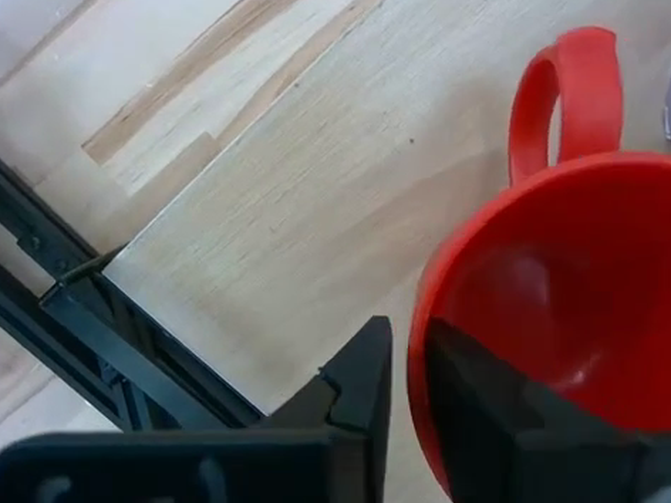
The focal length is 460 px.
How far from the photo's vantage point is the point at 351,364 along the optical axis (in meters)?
0.078

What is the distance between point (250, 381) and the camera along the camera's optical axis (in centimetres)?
19.3

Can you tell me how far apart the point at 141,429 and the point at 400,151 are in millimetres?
218

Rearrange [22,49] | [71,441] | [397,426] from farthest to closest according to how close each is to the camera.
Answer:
[22,49], [397,426], [71,441]

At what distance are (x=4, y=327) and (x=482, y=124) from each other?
0.334m

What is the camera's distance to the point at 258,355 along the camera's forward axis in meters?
0.190

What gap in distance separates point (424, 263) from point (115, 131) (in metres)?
0.235

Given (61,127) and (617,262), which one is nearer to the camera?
(617,262)

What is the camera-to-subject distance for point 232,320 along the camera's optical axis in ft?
0.609

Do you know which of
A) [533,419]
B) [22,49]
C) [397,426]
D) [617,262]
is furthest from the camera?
[22,49]

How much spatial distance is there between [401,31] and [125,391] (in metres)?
0.249

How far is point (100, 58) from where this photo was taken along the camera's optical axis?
29.8cm

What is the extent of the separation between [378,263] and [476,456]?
11.4 centimetres

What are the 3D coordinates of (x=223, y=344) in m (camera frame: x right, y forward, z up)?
(-0.045, 0.188, -0.038)

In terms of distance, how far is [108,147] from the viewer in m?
0.312

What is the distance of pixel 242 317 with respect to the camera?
185 mm

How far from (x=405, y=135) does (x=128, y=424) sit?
0.228m

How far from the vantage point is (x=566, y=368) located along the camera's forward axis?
0.133m

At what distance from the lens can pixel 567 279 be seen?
132mm

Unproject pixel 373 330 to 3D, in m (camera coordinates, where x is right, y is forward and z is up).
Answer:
(0.008, 0.096, -0.016)

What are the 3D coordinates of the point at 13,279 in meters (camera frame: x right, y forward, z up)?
(-0.220, 0.328, -0.019)

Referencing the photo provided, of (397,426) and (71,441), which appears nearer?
(71,441)

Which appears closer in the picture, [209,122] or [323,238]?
[323,238]
